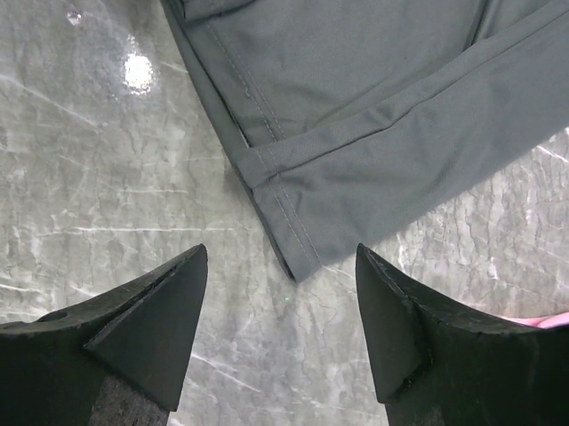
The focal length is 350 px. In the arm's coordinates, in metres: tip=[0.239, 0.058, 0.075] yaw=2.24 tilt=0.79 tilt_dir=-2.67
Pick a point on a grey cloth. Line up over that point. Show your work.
Grey cloth: at (358, 111)
Where the gripper would land: (263, 229)
Offset right in the image: about 0.062 m
Offset up in the image: about 0.073 m
Image right, in the arm's axes = (cos(yaw), sin(yaw)) = (cos(2.24), sin(2.24)) = (-0.620, 0.784)
Image up, in the arm's axes = (-sin(yaw), cos(yaw)) = (-0.784, -0.620)
Move = offset right * image right + offset up * image up = 0.062 * (-0.620, 0.784) + 0.073 * (-0.784, -0.620) = (-0.096, 0.003) m
New position = tip + move = (0.239, 0.058) + (-0.096, 0.003) = (0.143, 0.061) m
Length of the move = sqrt((-0.096)^2 + 0.003^2) = 0.096 m
Lined up before moving (within 0.02 m)? 0.096 >= 0.02, so no
